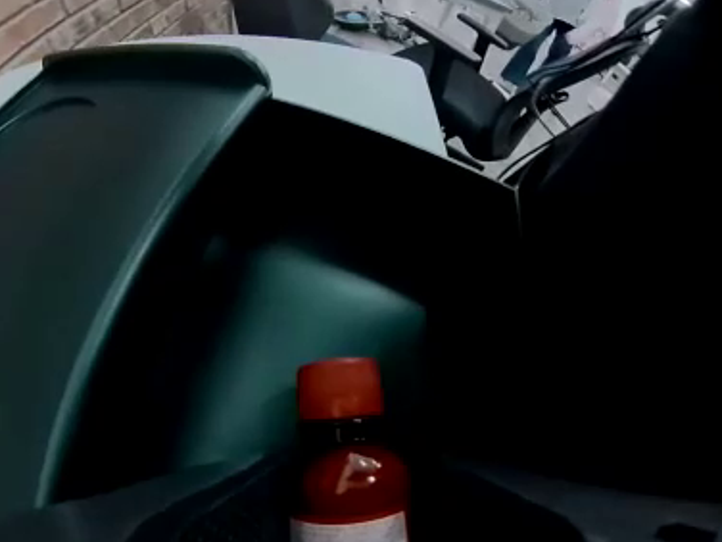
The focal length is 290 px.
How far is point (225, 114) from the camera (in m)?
0.090
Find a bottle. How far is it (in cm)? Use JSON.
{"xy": [352, 514], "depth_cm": 7.1}
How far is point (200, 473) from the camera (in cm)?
6.4
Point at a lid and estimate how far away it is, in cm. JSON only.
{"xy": [335, 389], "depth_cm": 8.4}
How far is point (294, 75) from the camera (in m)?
0.218
